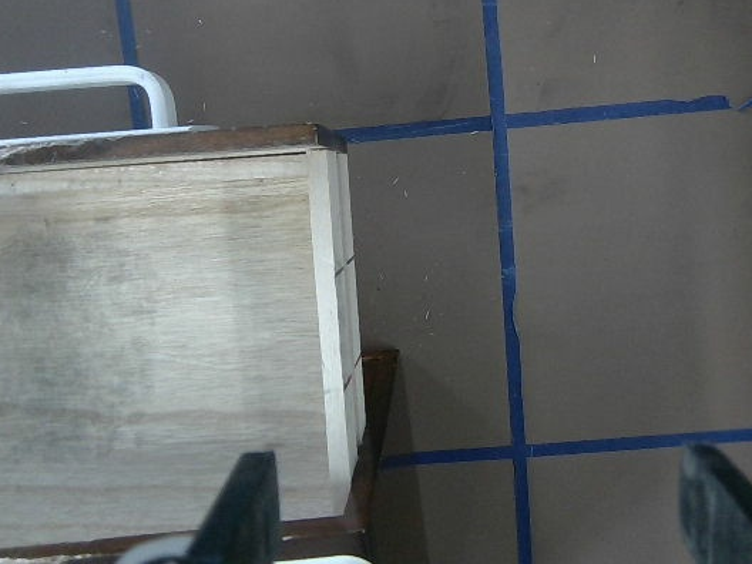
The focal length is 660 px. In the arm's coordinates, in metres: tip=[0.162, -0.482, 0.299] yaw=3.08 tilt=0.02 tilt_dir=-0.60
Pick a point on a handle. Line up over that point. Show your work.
Handle: at (106, 76)
Where the gripper would land: (454, 267)
Error right in the image ≈ -0.157 m
Error up in the image ≈ 0.116 m
Image right, in the arm's axes = (cos(yaw), sin(yaw)) = (cos(3.08), sin(3.08)) = (-0.998, 0.062)
Image up, in the arm's axes = (-sin(yaw), cos(yaw)) = (-0.062, -0.998)
Move = error right × image right + error up × image up = -0.157 × (-0.998, 0.062) + 0.116 × (-0.062, -0.998) = (0.149, -0.126) m
Target = tip + move = (0.162, -0.482) + (0.149, -0.126) = (0.311, -0.608) m
Distance to move = √(0.149² + (-0.126)²) = 0.195 m
Already lined up (within 0.02 m)? 0.195 ≥ 0.02, so no
